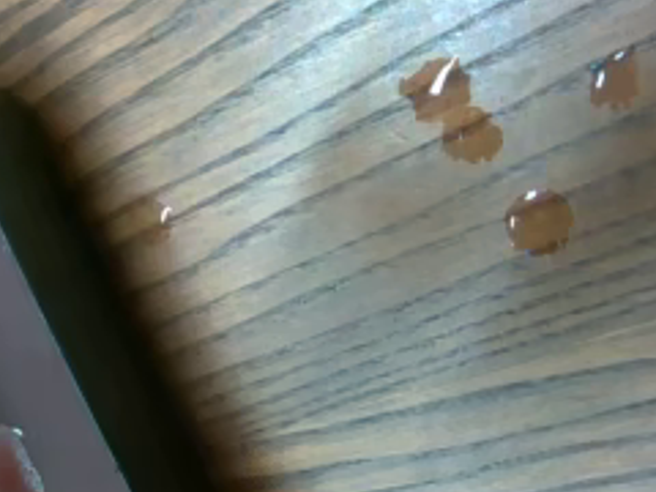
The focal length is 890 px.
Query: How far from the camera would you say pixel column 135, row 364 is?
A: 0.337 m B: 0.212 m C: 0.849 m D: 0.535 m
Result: B
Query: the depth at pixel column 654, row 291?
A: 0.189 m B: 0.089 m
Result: A
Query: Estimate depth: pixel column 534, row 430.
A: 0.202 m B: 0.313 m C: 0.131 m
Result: A
